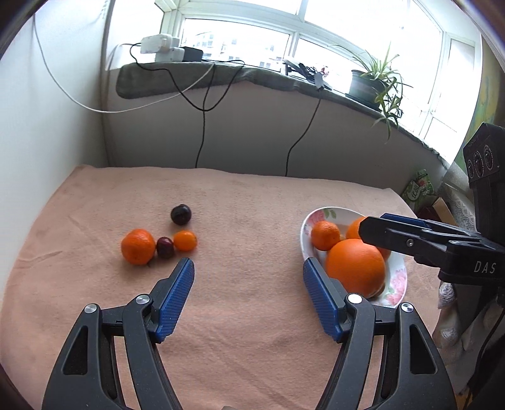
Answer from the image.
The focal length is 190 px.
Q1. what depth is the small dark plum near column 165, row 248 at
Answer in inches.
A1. roughly 7.8 inches

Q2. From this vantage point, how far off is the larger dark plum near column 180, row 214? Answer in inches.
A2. roughly 9.3 inches

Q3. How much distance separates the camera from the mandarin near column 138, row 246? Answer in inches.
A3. roughly 6.9 inches

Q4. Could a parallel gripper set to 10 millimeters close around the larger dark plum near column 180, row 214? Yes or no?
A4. no

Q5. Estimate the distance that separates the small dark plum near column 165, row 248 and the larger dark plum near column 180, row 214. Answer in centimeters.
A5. roughly 5.2 centimeters

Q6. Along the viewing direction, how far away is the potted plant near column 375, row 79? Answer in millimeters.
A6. roughly 359 millimeters

